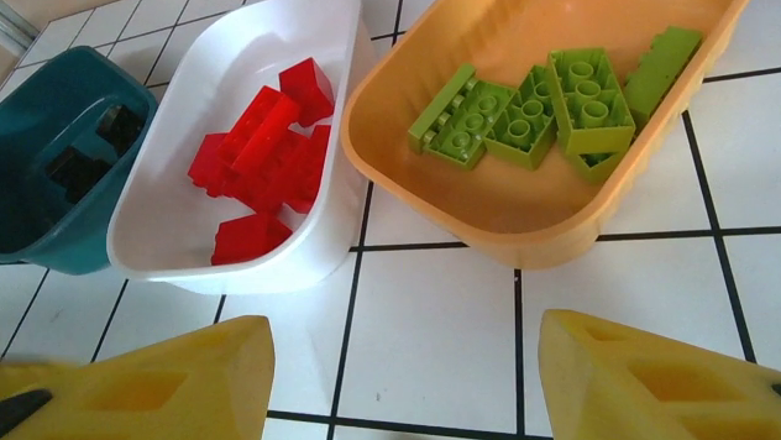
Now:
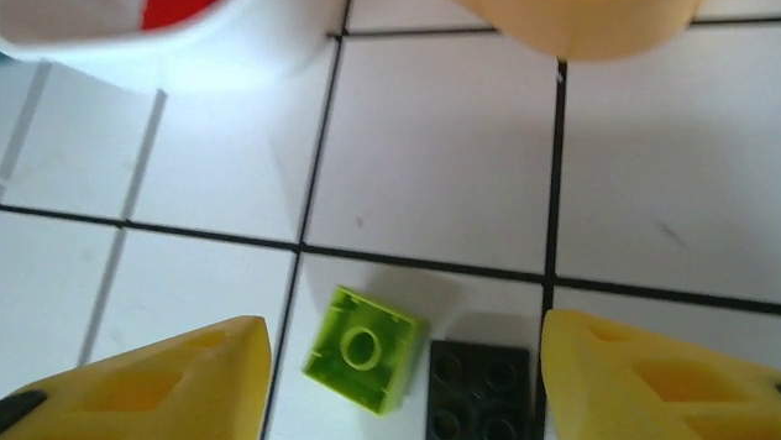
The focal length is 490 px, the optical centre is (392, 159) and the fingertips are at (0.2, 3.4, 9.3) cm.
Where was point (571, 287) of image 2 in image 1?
out of view
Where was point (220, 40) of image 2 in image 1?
[277, 265]
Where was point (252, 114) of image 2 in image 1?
[294, 310]
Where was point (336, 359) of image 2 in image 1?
out of view
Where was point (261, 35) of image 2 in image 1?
[305, 257]
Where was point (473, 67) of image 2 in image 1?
[456, 273]
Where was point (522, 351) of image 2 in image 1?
out of view
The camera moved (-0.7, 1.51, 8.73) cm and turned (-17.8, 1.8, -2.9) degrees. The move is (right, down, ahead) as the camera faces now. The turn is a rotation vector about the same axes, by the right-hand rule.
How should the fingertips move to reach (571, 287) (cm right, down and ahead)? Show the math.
Same point in image 1: out of view, so can't triangulate
Depth ~ 16.7 cm
Right of the camera = (x - centre x) * depth / focal length = (571 - 392) * 16.7 / 490 = 6.1 cm
Down from the camera = (y - centre y) * depth / focal length = (287 - 159) * 16.7 / 490 = 4.4 cm
From the fingertips = (right, down, depth) - fingertips = (6.1, 4.4, 16.7) - (0.2, 3.4, 9.3) = (5.9, 1.0, 7.4) cm
Would closing now pinch that exact spot? no
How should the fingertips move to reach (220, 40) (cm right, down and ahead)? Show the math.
Same point in image 1: (277, 265)
Lens distortion: small
Without the rotation = (277, 265) rotated by (17.8, -1.8, 2.9) degrees = (261, 105)
Parallax in y = 105 - 40 = 65 px
Pixels from centre = 105 - 159 = -54 px
Depth = (focal length * move down - pixels from centre * move ahead) / parallax = (490 * 1.51 - (-54) * 8.73) / 65 = (739.9 - (-471.42)) / 65 = 1211.32 / 65 = 18.6 cm
Right of the camera = (x - centre x) * depth / focal length = (220 - 392) * 18.6 / 490 = -6.5 cm
Down from the camera = (y - centre y) * depth / focal length = (40 - 159) * 18.6 / 490 = -4.5 cm
From the fingertips = (right, down, depth) - fingertips = (-6.5, -4.5, 18.6) - (0.2, 3.4, 9.3) = (-6.7, -7.9, 9.3) cm
Would closing now pinch that exact spot? no
